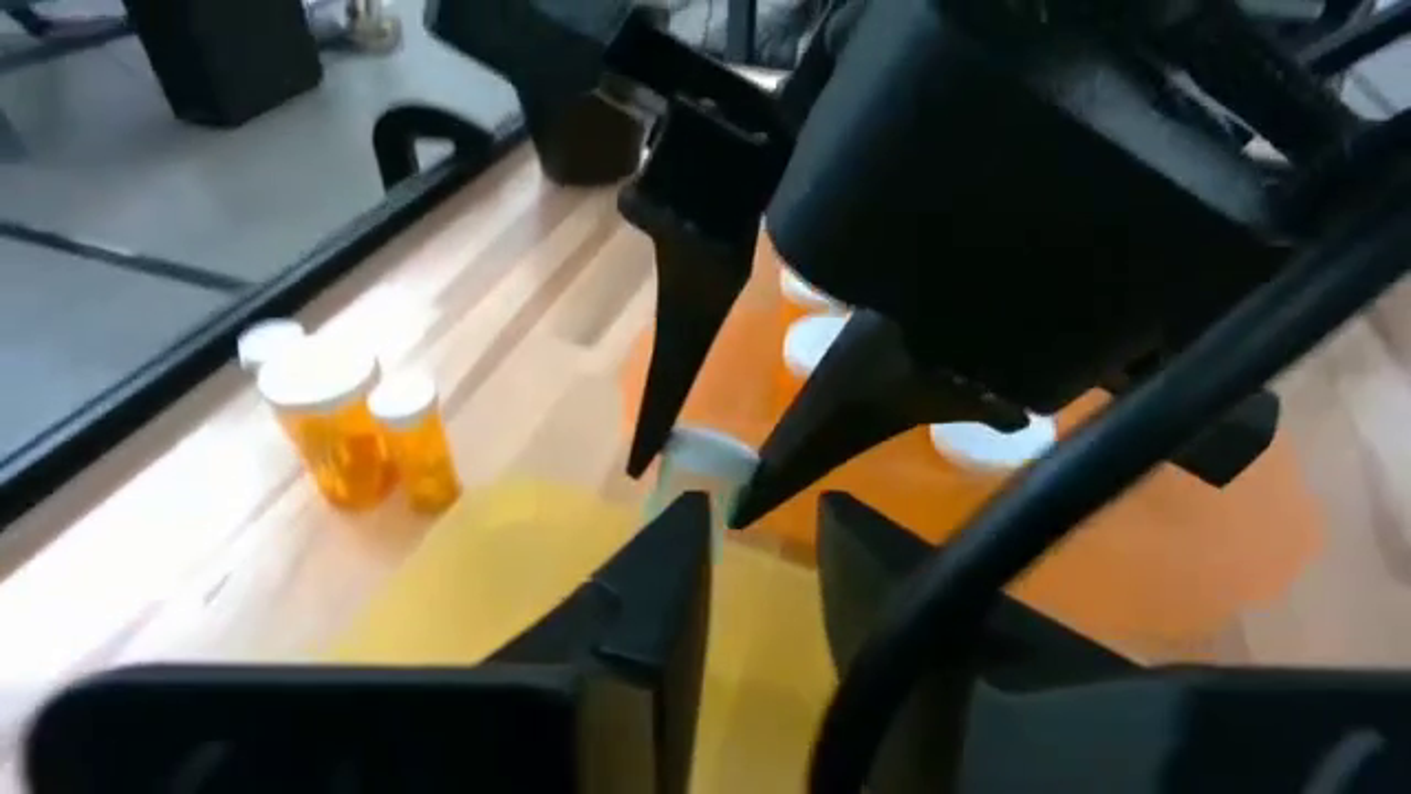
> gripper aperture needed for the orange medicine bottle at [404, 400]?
23 millimeters
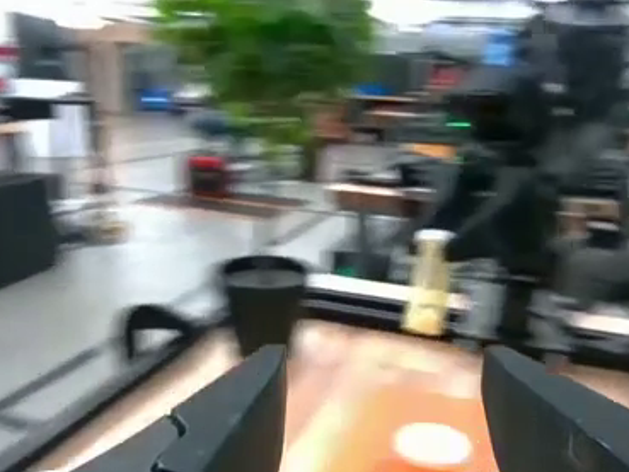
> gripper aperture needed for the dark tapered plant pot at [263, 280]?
90 millimeters
